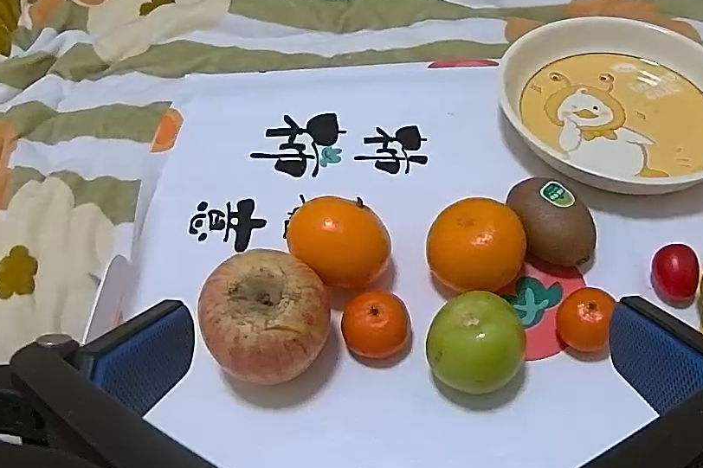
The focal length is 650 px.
What's your best estimate of how long the kiwi is (cm)? Answer in a sentence.
=> Measured along its longest side, the kiwi is about 6.0 cm.
Camera-to-flowered quilt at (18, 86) range (cm)? Answer in a sentence.
=> From the viewpoint of this photo, the flowered quilt is 89.9 cm away.
what is distance of the kiwi to the camera
[cm] Answer in a sentence.
=> The kiwi has a depth from the camera of 37.7 cm.
